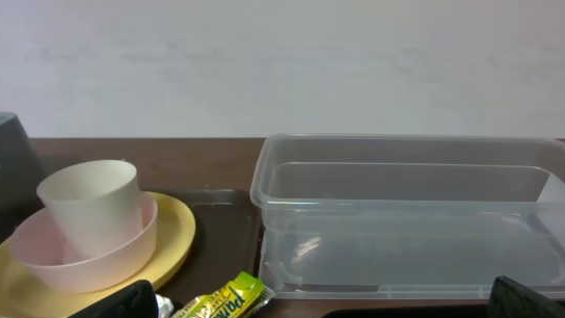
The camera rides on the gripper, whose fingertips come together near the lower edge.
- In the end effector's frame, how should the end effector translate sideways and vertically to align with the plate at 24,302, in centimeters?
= left 24.7, then down 13.7
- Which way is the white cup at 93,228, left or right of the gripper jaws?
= left
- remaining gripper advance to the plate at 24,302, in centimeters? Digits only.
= 14.2
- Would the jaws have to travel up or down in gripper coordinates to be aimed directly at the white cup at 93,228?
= down
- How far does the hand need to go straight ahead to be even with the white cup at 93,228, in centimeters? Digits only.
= 16.8
